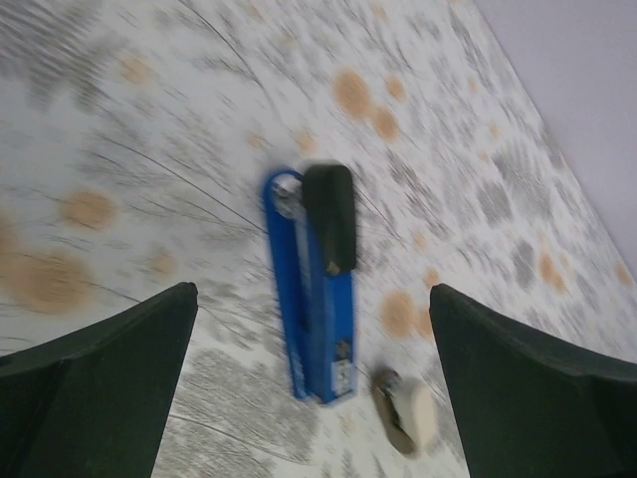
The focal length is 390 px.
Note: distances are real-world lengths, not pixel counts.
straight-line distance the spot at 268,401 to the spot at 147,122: 17.9 cm
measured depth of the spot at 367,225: 30.6 cm
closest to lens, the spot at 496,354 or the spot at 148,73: the spot at 496,354
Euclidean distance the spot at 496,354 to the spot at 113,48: 22.9 cm
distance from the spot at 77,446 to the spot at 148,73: 19.8 cm
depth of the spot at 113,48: 20.4 cm
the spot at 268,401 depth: 24.1 cm
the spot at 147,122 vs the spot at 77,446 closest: the spot at 77,446
